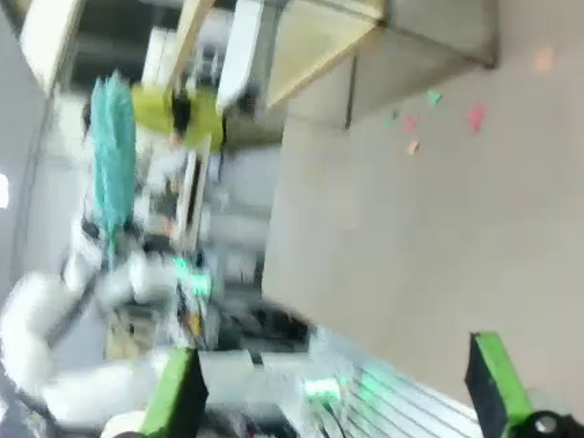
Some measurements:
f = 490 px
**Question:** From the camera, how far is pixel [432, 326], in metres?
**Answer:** Approx. 0.583 metres.

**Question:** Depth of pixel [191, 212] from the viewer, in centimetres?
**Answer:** Approx. 244.6 centimetres.

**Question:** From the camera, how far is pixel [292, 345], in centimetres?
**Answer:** Approx. 256.6 centimetres.

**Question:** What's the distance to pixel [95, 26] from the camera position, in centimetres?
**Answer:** Approx. 471.4 centimetres.

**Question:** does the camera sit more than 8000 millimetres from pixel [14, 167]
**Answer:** No.

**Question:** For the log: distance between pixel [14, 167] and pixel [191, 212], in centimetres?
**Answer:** Approx. 301.5 centimetres.

